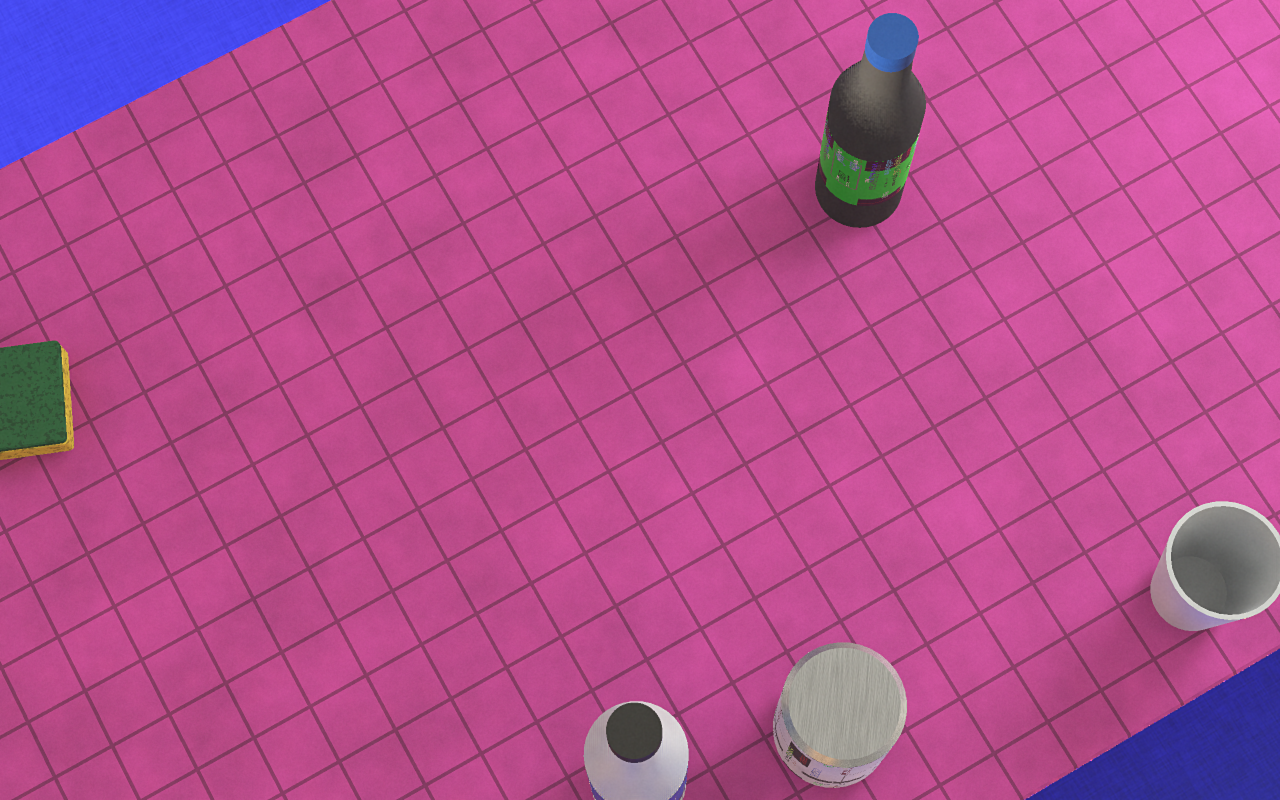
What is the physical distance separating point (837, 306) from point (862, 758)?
33.5 centimetres

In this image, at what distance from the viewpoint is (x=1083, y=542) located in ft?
4.659

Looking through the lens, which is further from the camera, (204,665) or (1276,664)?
(1276,664)

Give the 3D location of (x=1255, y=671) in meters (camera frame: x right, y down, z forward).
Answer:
(0.591, 0.261, 2.096)

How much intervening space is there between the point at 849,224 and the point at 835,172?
0.073 metres

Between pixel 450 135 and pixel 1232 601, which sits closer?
pixel 1232 601

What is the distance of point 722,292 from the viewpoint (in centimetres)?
147.2

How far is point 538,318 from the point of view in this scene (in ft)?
4.815

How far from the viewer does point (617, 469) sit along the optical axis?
1.437 meters

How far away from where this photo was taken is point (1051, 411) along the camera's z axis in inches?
56.92

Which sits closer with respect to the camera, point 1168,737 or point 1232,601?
point 1232,601

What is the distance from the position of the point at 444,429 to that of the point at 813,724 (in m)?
0.333

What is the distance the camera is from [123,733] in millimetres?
1390

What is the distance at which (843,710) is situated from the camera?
128.0cm

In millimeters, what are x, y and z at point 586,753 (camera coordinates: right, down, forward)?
(-30, 201, 1242)

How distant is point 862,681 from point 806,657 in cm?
3.6

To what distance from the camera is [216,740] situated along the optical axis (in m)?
1.389
